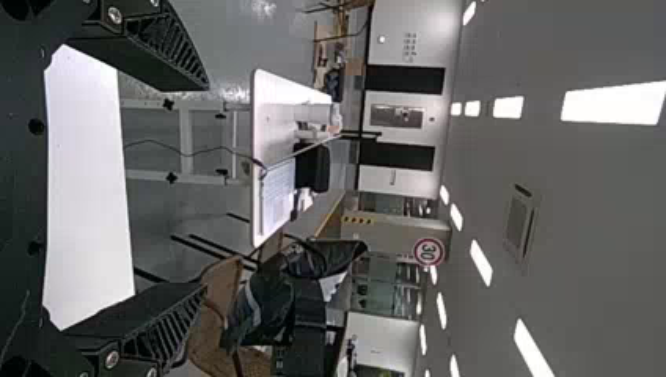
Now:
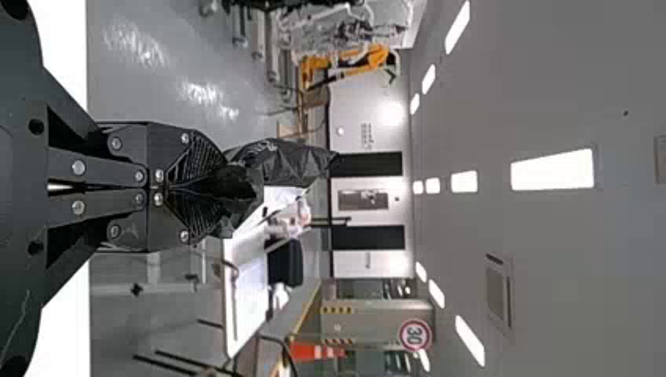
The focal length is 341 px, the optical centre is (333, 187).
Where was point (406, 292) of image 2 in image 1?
[426, 212]
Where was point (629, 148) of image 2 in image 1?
out of view
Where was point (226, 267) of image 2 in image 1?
[255, 166]
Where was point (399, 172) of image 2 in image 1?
[439, 90]
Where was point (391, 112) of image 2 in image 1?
[441, 21]
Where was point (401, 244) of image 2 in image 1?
[429, 165]
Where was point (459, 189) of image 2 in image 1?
[501, 114]
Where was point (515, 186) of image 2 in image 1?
[565, 116]
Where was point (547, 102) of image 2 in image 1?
[631, 20]
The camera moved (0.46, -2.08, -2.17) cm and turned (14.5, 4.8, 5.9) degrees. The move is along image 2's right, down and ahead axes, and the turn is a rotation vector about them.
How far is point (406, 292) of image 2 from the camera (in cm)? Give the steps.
Match in image 1: (426, 212)
Lens distortion: small
Corrected for the turn = (426, 212) rotated by (-14.5, -4.8, -5.9) degrees = (406, 292)
Parallax in x = 406 - 406 = 0 px, too small to triangulate
Depth: about 985.2 cm
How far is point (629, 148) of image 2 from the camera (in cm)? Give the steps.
Match in image 1: out of view, so can't triangulate
Depth: about 202.2 cm
